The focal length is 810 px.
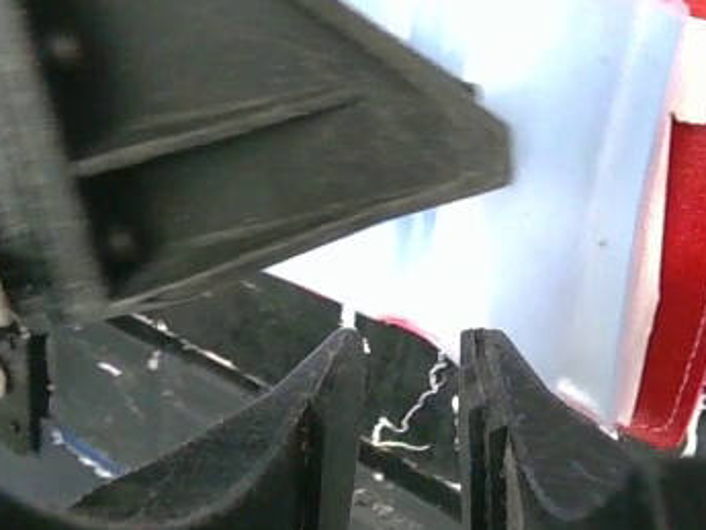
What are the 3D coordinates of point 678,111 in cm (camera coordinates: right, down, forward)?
(6.7, -3.1, 15.8)

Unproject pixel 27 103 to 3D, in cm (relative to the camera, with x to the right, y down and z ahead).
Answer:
(-4.3, -2.1, 11.2)

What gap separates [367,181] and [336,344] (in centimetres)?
2.9

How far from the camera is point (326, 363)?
121 mm

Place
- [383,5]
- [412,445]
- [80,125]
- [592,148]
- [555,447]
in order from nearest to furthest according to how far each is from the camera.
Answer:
[555,447] → [80,125] → [592,148] → [383,5] → [412,445]

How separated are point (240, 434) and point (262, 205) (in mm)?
52

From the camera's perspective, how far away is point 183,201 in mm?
133

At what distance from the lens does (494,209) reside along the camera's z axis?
0.609 ft

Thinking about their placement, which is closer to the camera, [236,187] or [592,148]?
[236,187]

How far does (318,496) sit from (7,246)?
5.9 cm

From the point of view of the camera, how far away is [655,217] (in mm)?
166

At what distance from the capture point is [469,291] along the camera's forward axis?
0.196 m

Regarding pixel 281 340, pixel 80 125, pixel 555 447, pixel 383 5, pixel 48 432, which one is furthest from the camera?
pixel 48 432

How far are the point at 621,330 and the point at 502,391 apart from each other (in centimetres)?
8.0

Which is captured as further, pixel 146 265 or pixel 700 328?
pixel 700 328

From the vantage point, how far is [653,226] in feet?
0.545

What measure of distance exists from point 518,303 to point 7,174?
115 mm

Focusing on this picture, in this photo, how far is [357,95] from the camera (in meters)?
0.135

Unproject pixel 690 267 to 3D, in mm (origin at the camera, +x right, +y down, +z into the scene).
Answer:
(73, 1, 166)

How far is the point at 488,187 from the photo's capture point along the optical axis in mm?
150

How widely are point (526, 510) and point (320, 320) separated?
0.181m

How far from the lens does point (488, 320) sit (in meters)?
0.194

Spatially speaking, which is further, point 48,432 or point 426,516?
point 48,432
